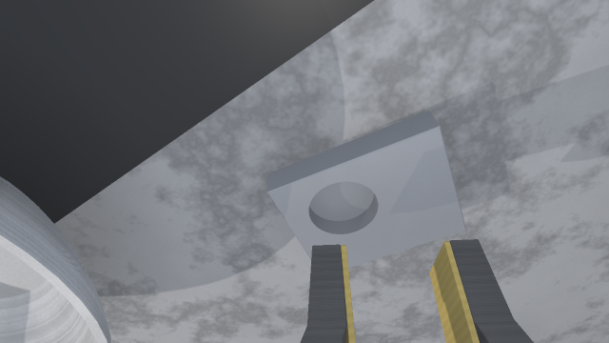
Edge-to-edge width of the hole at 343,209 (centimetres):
2.7 cm
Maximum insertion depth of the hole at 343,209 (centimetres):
0.8 cm
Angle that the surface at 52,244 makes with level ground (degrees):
58 deg
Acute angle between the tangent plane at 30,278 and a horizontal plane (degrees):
0 deg
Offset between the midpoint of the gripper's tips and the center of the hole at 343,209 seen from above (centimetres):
1.4 cm
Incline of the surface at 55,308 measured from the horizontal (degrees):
45 deg
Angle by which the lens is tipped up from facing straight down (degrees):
36 deg
